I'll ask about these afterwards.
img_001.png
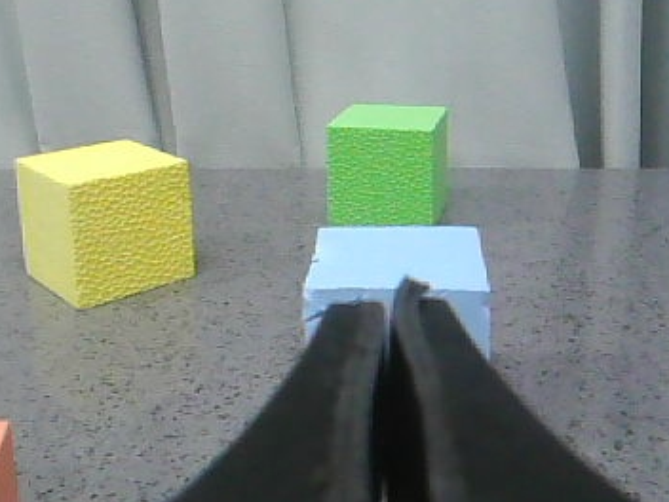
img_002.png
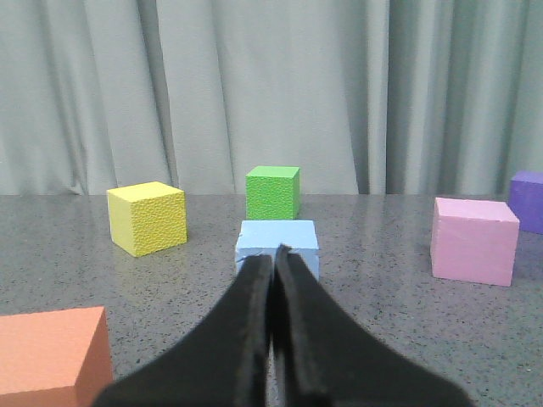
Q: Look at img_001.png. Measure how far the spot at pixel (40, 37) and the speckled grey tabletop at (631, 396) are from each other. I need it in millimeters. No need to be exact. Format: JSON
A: {"result_mm": 463}
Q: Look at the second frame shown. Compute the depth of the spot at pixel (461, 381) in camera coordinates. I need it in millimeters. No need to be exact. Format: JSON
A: {"result_mm": 249}
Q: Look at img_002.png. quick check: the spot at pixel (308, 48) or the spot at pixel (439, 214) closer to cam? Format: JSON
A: {"result": "spot at pixel (439, 214)"}
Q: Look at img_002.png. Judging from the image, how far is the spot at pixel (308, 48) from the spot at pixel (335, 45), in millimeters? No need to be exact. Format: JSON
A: {"result_mm": 39}
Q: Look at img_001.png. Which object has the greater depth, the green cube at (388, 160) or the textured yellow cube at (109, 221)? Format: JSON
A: {"result": "green cube"}
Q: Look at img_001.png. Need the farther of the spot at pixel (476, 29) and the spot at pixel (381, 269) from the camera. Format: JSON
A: {"result": "spot at pixel (476, 29)"}
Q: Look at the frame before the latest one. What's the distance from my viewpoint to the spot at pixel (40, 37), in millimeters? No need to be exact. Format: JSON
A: {"result_mm": 632}
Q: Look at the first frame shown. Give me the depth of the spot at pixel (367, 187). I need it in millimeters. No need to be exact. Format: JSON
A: {"result_mm": 521}
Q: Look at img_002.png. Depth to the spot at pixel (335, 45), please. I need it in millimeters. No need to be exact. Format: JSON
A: {"result_mm": 600}
